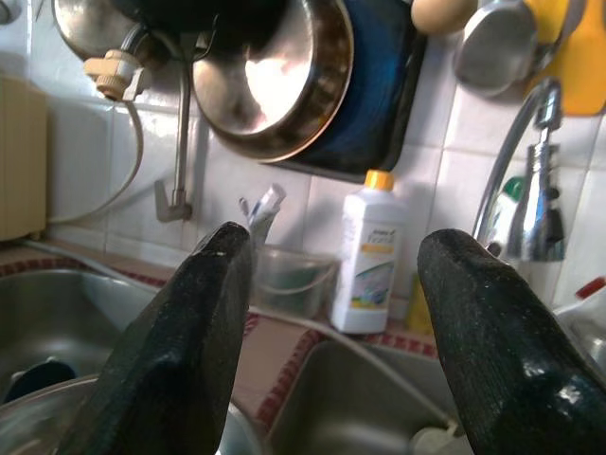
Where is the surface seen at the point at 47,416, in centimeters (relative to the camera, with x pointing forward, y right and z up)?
(18.8, -12.7, -9.5)

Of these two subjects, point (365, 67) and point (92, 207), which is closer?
point (365, 67)

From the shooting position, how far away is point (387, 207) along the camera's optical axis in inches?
19.54

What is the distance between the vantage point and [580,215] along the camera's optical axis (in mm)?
518

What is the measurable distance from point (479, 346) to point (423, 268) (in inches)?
1.40

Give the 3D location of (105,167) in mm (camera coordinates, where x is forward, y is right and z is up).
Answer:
(692, -363, 104)

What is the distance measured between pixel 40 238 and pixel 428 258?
0.812 m

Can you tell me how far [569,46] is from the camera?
1.509ft

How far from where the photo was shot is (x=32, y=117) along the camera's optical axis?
25.66 inches

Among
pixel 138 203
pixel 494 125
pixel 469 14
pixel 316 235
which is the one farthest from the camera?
pixel 138 203

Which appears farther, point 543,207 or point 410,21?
point 410,21

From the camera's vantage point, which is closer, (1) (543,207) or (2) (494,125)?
(1) (543,207)

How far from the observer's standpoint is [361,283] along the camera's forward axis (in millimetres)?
509

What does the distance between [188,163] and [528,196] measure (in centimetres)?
50.4

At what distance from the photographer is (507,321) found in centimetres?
6.2

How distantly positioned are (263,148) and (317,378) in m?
0.333

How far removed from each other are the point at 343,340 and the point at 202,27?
17.64 inches

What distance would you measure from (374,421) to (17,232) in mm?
660

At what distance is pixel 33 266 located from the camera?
61.4 centimetres

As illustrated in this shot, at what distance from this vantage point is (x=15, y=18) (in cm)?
69.7

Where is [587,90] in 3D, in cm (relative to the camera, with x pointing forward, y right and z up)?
(47.4, 35.4, 16.7)

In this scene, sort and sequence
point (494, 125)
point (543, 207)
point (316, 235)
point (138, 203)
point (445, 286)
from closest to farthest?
point (445, 286) → point (543, 207) → point (494, 125) → point (316, 235) → point (138, 203)

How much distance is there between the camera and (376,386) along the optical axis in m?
0.517
